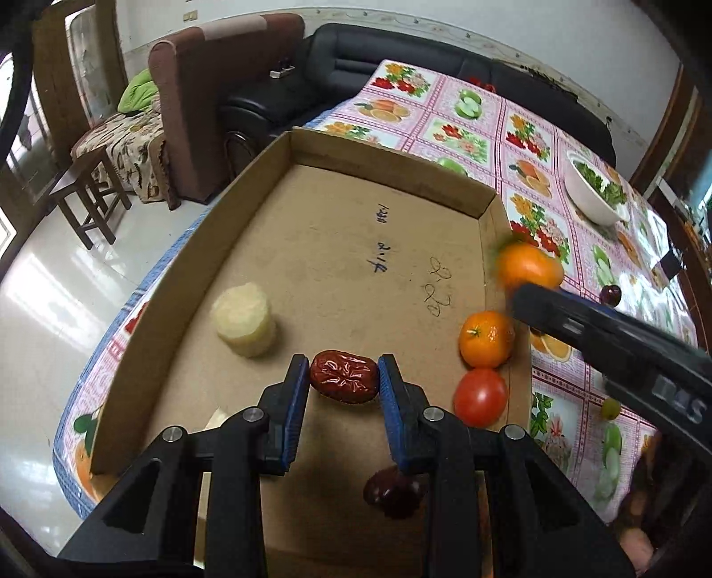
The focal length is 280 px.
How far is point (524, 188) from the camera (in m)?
0.289
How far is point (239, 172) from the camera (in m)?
1.237
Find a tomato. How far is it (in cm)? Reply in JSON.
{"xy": [480, 396], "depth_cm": 12.4}
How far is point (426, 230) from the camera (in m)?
0.218
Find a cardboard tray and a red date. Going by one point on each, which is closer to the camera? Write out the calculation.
Cardboard tray: at (297, 225), depth ≈ 20.3 cm
Red date: at (347, 378), depth ≈ 10.8 cm
Depths: 10.8 < 20.3
Closer to the camera: red date
